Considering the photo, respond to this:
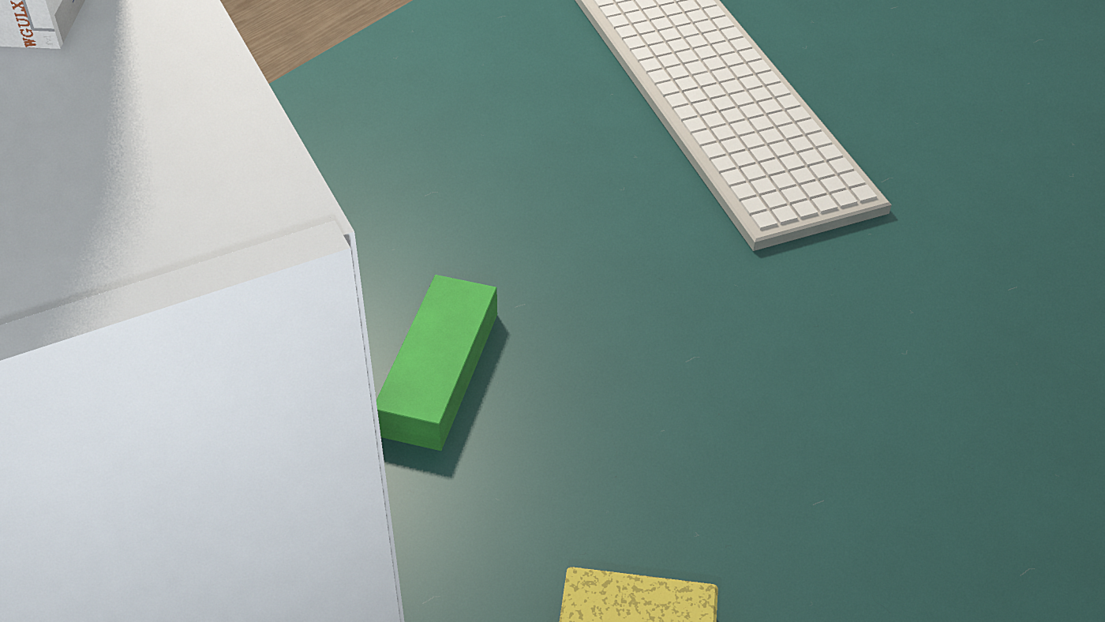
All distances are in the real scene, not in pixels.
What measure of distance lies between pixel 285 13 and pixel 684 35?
4.684ft

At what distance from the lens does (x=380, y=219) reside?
1.11 metres

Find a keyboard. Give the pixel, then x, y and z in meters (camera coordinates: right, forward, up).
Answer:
[736, 119], at (0.165, 1.186, 0.172)

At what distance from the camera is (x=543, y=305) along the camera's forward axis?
3.437 feet

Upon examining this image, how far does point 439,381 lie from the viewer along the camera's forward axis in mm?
951

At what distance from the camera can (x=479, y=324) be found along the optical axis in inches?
38.97

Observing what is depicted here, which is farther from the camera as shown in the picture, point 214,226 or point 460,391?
point 460,391

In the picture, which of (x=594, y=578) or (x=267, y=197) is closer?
(x=267, y=197)

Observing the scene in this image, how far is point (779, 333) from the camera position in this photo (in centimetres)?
103.1

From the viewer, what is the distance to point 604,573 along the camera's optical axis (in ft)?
2.76

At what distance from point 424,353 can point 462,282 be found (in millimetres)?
78

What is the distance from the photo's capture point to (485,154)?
1174 millimetres

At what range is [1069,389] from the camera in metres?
1.00

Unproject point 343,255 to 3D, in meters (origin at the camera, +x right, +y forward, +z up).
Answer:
(-0.058, 0.369, 0.016)

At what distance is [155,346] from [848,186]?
85.5 centimetres

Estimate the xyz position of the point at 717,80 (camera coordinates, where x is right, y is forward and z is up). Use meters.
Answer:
(0.153, 1.228, 0.214)

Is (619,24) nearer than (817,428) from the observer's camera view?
No

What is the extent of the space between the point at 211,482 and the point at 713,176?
787 mm
